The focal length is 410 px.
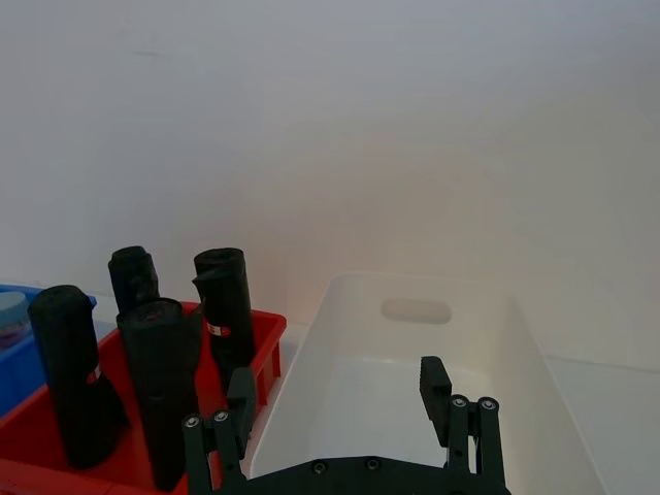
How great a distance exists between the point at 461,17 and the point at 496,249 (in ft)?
0.812

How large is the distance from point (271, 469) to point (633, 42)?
1.531ft

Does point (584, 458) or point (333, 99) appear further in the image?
point (333, 99)

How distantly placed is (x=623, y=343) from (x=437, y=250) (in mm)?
244

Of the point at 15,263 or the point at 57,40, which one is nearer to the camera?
the point at 57,40

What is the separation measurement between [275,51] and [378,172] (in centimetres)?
17.6

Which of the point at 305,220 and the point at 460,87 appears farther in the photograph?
the point at 305,220

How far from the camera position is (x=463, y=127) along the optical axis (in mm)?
428

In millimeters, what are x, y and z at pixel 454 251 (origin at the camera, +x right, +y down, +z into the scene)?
(149, 4, 482)

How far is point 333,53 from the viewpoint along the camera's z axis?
1.415 ft

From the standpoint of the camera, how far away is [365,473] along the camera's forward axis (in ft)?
0.358

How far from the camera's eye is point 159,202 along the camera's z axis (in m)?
0.555

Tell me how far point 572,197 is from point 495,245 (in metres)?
0.093

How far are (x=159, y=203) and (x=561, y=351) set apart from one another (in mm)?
558

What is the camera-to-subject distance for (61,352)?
0.309 meters

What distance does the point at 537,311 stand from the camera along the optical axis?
487 millimetres

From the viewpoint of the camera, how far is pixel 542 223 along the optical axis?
445 mm

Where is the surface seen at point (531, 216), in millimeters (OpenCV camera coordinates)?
(224, -35, 445)

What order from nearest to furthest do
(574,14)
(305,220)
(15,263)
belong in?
(574,14) < (305,220) < (15,263)

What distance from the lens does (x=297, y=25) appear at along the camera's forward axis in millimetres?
429

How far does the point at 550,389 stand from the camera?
30.0 cm

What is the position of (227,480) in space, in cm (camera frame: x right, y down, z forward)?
(-3.0, 6.9, 11.9)

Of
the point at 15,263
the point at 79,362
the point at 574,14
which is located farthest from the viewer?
the point at 15,263
